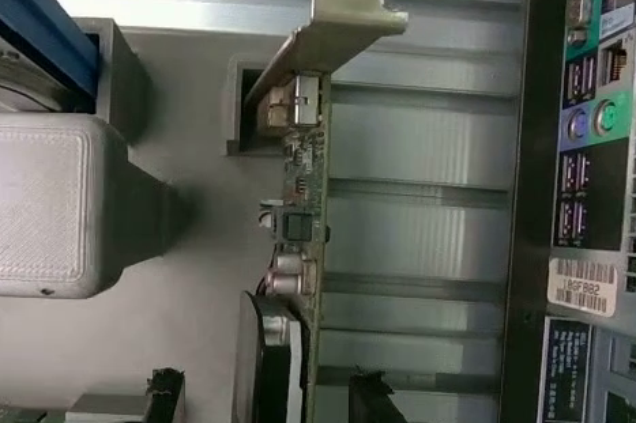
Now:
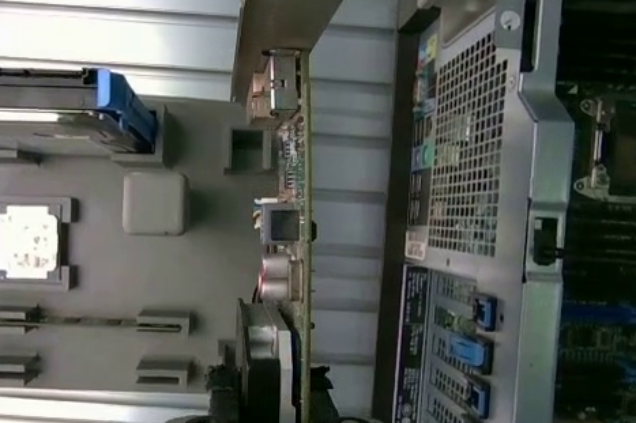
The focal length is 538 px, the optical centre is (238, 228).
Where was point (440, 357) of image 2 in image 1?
out of view
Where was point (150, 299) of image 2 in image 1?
[103, 370]
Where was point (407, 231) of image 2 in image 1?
[555, 258]
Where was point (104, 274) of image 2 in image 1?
[19, 328]
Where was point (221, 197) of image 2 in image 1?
[217, 197]
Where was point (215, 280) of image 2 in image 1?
[212, 341]
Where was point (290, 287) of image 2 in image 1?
moved
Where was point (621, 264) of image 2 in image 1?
out of view
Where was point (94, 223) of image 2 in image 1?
hidden
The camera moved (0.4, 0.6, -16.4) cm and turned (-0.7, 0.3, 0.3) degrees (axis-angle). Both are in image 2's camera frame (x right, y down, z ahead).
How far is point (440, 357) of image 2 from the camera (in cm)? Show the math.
Same point in image 1: out of view, so can't triangulate
Estimated depth ≈ 35.2 cm
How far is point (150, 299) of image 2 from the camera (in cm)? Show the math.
Same point in image 1: (103, 370)
Lens distortion: small
Corrected for the turn = (103, 370) rotated by (0.7, -0.3, -0.3) degrees = (101, 364)
Parallax in y = 364 - 299 = 65 px
Pixels from centre = 364 - 228 = 136 px
Depth = (focal length · move down - pixels from centre · move ahead) / parallax = (538 · 0.6 - 136 · (-16.4)) / 65 = (322.8 - (-2230.4)) / 65 = 2553.2 / 65 = 39.3 cm
